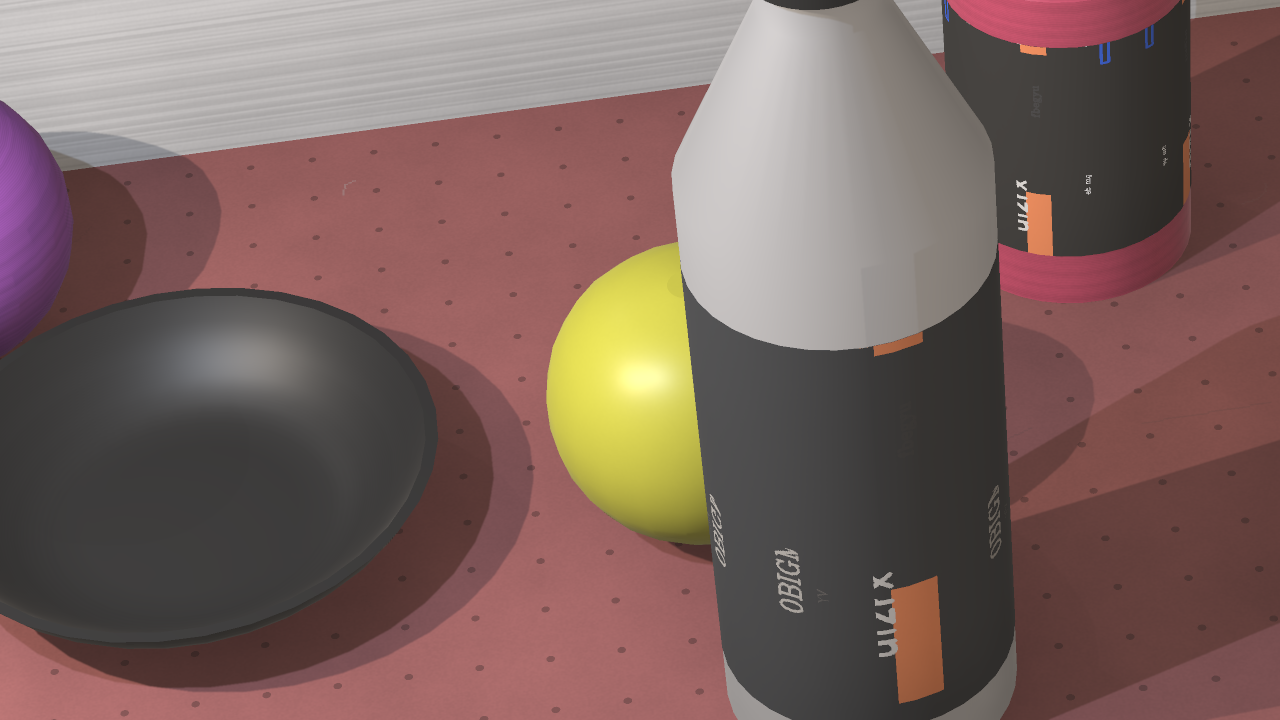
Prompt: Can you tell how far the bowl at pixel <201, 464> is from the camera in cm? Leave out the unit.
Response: 101.6

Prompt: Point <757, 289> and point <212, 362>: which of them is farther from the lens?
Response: point <212, 362>

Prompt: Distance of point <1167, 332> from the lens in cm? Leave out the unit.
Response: 102.6

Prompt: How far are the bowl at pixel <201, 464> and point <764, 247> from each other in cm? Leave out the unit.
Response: 23.1

